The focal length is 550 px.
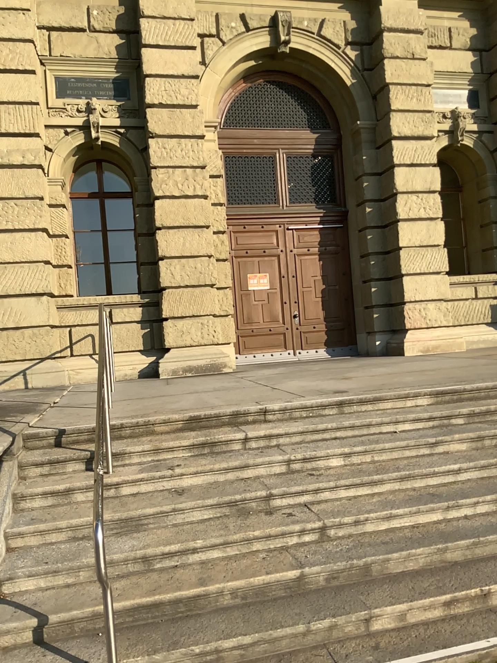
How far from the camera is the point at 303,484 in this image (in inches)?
151

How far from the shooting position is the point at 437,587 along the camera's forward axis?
10.1ft

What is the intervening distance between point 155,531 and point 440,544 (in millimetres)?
1765

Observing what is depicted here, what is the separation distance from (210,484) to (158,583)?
34.5 inches

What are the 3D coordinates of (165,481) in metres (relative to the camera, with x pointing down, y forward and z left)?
(1.09, 3.80, 0.57)

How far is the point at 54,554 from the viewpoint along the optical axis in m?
3.23

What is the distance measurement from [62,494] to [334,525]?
1.81 meters

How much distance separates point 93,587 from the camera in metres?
3.01

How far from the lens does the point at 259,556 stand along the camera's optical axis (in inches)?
127

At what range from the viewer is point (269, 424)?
450cm

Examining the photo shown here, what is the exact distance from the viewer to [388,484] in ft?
12.9

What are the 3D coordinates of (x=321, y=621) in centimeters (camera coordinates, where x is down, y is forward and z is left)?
(154, 283, -38)

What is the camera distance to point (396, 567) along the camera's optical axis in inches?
126

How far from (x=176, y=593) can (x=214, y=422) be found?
5.33 feet

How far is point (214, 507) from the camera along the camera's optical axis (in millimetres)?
3609

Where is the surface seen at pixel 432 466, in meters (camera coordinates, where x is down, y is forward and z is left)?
(1.08, 4.18, -1.41)
